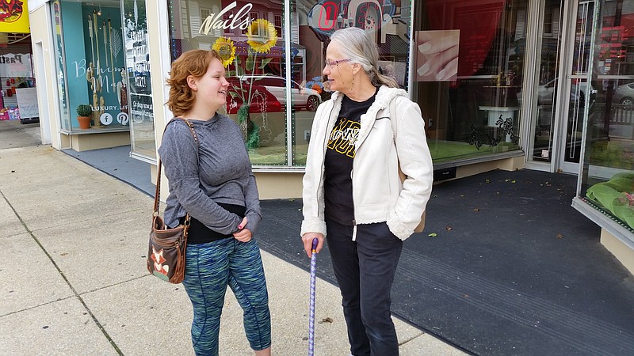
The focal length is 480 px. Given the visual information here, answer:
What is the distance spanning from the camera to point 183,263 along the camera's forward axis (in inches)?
88.6

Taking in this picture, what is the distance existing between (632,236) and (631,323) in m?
0.83

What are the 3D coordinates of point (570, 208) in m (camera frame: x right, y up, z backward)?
(2.94, -0.35, -5.59)

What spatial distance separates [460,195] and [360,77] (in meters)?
4.35

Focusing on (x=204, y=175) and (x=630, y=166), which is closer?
(x=204, y=175)

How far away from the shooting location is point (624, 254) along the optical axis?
400 cm

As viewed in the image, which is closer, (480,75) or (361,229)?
(361,229)

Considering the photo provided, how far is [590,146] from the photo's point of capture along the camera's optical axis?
4812 millimetres

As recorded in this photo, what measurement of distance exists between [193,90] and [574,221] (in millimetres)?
4502

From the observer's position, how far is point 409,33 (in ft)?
19.6

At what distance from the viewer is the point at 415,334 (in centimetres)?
306

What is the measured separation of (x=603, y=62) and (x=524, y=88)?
9.41ft

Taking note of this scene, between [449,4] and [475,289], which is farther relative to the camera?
[449,4]

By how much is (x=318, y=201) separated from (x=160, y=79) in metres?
4.36

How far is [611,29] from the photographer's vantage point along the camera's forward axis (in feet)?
15.2

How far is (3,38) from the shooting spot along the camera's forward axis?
15.6 metres

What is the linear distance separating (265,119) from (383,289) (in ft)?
14.3

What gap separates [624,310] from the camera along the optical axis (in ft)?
10.8

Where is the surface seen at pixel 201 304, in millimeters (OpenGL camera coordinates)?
(-566, -620, -2361)

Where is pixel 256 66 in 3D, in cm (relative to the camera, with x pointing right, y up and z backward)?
(-77, 142, -615)

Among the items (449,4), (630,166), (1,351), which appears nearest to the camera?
(1,351)

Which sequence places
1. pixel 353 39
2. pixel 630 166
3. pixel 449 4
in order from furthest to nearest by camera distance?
1. pixel 449 4
2. pixel 630 166
3. pixel 353 39

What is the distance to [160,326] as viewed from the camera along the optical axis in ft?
10.7
